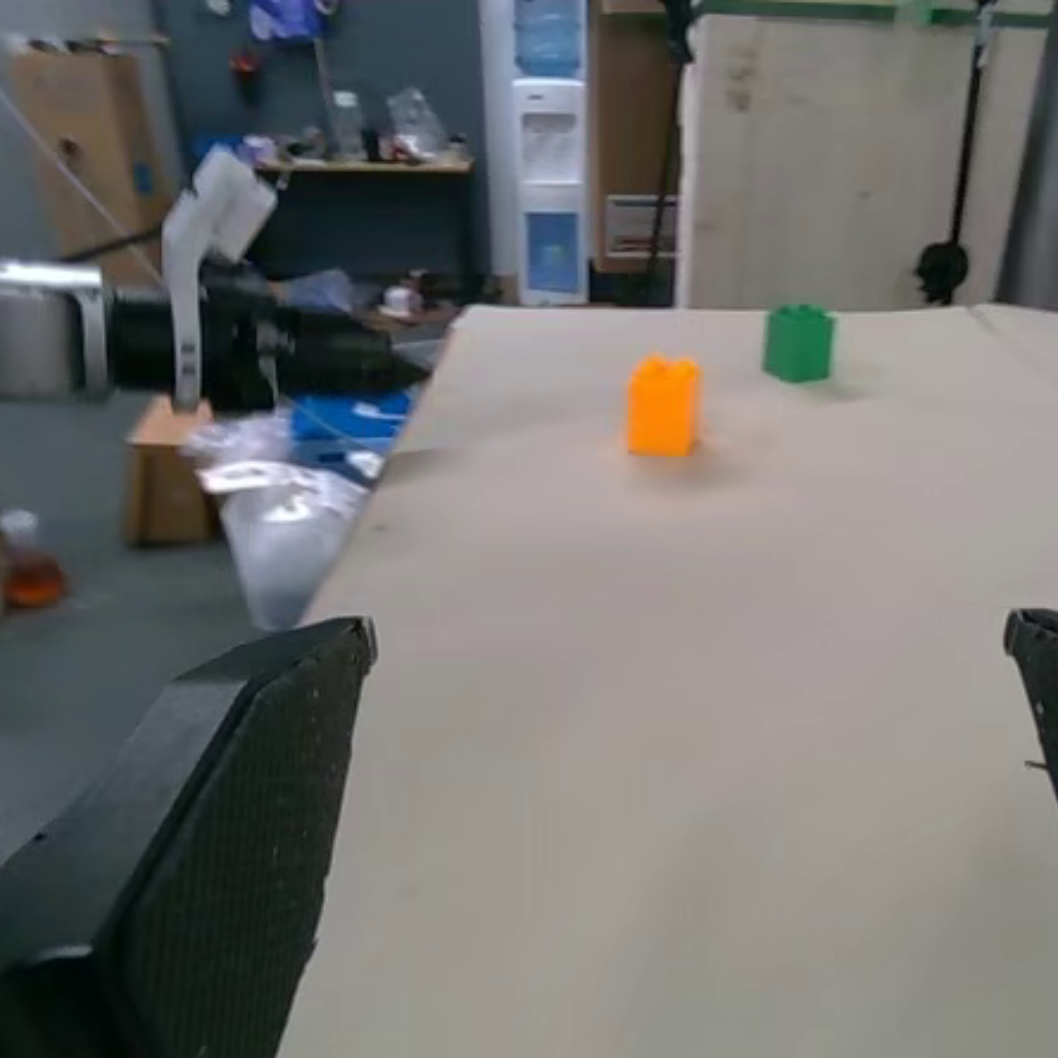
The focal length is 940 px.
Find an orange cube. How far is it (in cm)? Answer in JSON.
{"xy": [662, 386], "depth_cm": 45.1}
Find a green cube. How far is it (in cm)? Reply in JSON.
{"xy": [800, 331], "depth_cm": 56.1}
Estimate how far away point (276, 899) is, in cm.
7.5
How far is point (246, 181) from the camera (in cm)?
42.2
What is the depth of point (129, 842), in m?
0.06
